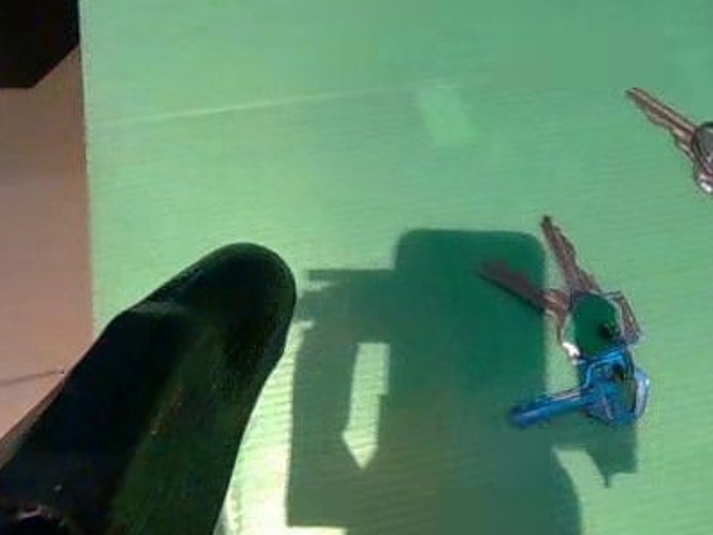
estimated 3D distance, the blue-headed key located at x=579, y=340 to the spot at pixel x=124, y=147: 16.1 cm
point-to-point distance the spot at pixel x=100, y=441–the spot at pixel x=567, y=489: 18.2 cm
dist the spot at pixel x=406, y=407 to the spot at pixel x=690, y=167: 12.9 cm
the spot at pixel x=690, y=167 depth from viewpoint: 24.4 cm
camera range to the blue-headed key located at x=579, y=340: 22.9 cm
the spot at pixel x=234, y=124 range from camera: 25.1 cm
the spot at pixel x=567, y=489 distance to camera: 21.9 cm
